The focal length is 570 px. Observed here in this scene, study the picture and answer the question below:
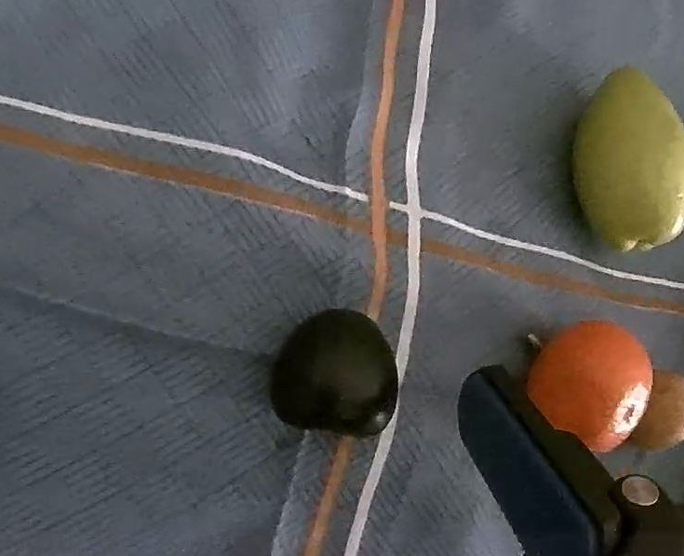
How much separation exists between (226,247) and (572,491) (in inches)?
3.33

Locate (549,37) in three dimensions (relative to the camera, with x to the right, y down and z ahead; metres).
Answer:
(0.068, -0.070, 0.158)

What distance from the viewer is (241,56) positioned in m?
0.124

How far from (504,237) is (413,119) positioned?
39 mm

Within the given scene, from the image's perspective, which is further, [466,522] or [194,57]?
[466,522]

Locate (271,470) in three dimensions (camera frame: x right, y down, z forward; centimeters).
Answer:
(-1.4, 4.4, 12.3)

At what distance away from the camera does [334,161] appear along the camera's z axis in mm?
131

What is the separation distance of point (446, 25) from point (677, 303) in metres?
0.121

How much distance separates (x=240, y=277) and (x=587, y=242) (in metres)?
0.102

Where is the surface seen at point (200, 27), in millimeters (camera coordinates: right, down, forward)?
(-32, -58, 121)

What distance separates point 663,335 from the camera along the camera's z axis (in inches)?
6.70

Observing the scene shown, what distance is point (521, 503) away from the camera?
3.61 inches

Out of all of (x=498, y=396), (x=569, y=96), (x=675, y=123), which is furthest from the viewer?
(x=569, y=96)

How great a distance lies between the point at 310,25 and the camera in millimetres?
131

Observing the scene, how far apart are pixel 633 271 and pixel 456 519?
91 millimetres

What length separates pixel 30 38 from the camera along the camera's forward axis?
107mm

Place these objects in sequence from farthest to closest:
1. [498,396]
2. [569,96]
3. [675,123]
[569,96]
[675,123]
[498,396]

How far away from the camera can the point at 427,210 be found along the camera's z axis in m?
0.139

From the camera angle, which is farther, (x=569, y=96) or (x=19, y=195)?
(x=569, y=96)

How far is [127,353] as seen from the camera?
0.113 m

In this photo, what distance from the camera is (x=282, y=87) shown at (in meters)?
0.128

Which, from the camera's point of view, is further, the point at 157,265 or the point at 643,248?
the point at 643,248

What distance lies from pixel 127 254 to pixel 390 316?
6.1 cm
